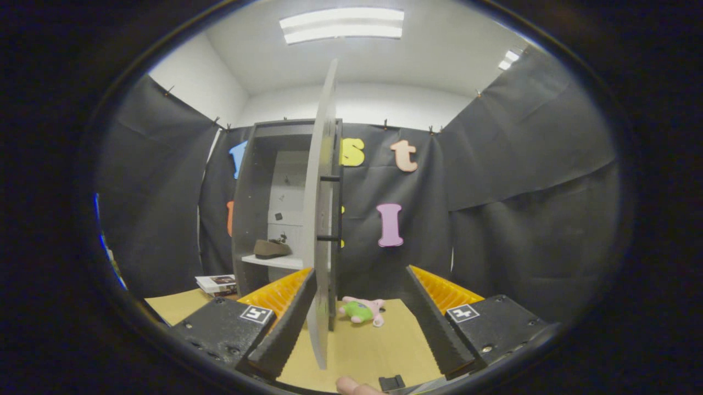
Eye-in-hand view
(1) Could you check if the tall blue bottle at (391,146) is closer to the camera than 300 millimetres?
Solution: No tall blue bottle in this image.
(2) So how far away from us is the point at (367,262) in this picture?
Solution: 1002 millimetres.
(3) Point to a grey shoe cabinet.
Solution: (247,208)
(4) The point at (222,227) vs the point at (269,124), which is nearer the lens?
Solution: The point at (269,124).
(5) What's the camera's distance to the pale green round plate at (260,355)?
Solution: Not in frame.
